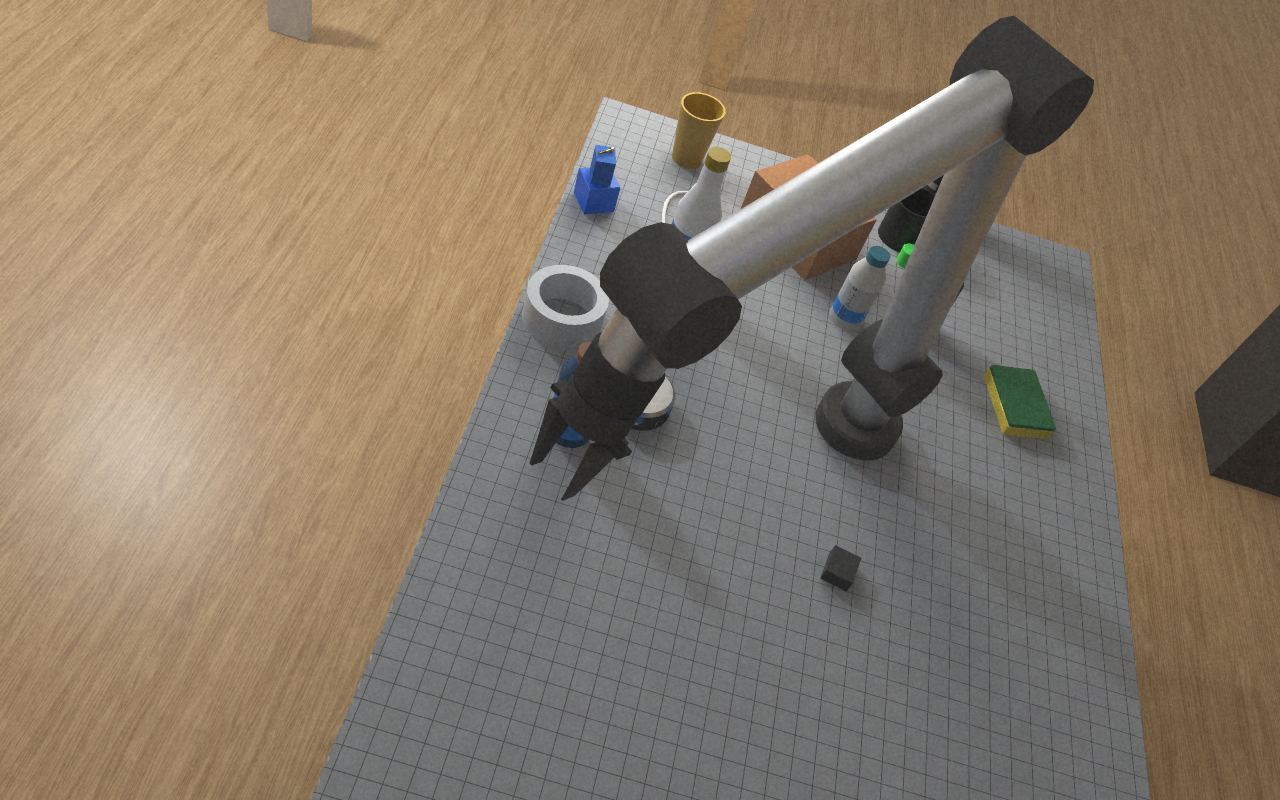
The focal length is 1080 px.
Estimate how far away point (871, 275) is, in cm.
147.0
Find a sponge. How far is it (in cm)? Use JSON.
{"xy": [1019, 402], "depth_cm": 149.2}
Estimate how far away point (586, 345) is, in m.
1.216
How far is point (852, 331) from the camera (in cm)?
154.5
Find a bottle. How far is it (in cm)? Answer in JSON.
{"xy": [860, 289], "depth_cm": 148.5}
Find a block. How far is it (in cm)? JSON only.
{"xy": [840, 568], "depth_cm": 125.5}
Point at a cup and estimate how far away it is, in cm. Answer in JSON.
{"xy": [696, 128], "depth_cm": 162.9}
